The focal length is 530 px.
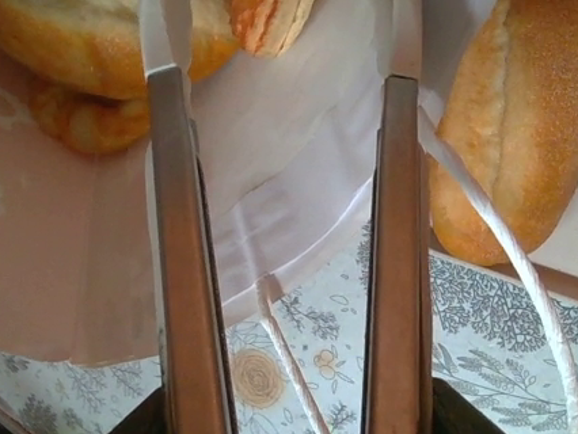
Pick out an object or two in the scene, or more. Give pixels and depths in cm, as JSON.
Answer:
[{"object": "loaf", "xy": [571, 63], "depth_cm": 19.6}]

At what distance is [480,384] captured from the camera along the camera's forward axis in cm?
27.1

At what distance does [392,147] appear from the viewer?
0.310 ft

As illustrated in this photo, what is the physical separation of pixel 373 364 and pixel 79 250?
0.168 meters

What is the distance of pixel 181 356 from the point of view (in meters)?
0.080

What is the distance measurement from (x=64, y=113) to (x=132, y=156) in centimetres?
3.7

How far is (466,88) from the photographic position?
0.706 feet

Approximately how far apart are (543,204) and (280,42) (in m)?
0.122

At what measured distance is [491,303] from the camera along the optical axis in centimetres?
26.5

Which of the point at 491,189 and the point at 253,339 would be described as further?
the point at 253,339

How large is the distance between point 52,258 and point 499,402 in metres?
0.224

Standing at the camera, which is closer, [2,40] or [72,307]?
[72,307]

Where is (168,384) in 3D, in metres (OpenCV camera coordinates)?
(-0.018, 0.025, 0.078)

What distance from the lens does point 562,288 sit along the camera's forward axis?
245mm

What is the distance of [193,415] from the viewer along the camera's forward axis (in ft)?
0.249

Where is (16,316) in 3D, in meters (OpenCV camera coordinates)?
(-0.095, 0.035, 0.182)

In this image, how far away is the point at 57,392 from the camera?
426 mm

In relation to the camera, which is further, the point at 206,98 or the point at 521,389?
the point at 521,389
